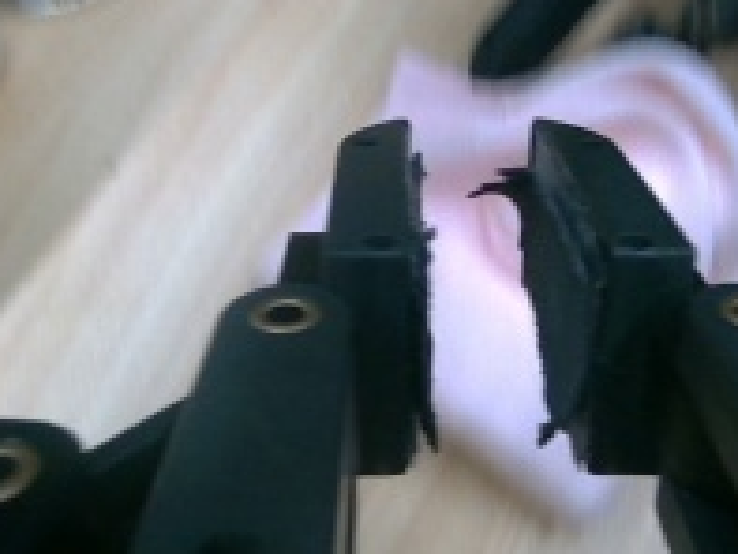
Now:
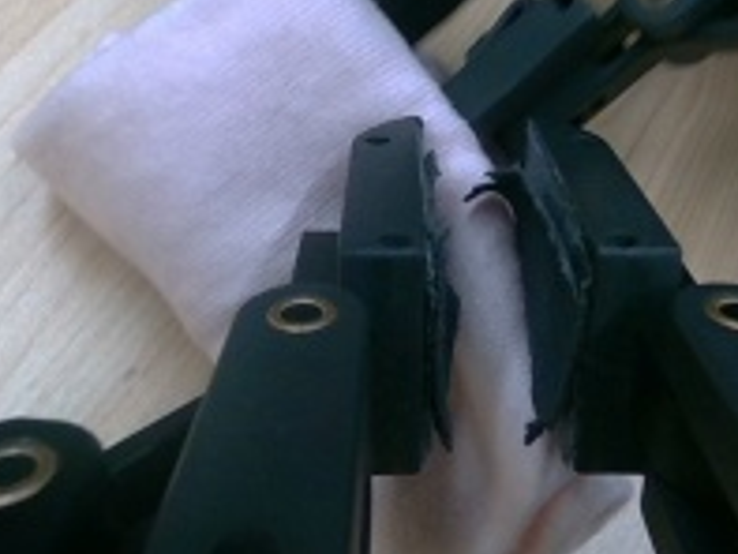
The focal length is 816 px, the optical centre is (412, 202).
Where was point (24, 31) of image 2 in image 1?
[273, 86]
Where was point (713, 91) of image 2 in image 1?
out of view
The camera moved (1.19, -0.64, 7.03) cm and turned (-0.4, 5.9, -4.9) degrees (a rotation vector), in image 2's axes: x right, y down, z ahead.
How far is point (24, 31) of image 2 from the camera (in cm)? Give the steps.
Same point in image 1: (273, 86)
Lens distortion: small
With the camera's turn undone = (273, 86) rotated by (0.4, -5.9, 4.9) degrees = (196, 62)
Disparity in x = 196 - 24 = 172 px
Pixels from centre = 196 - 412 = -216 px
Depth = (focal length * move right - pixels from centre * move ahead) / disparity = (816 * 1.19 - (-216) * 7.03) / 172 = (971.04 - (-1518.48)) / 172 = 2489.52 / 172 = 14.5 cm
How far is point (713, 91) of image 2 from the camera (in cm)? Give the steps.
Same point in image 1: out of view, so can't triangulate
Estimated depth: about 16.4 cm
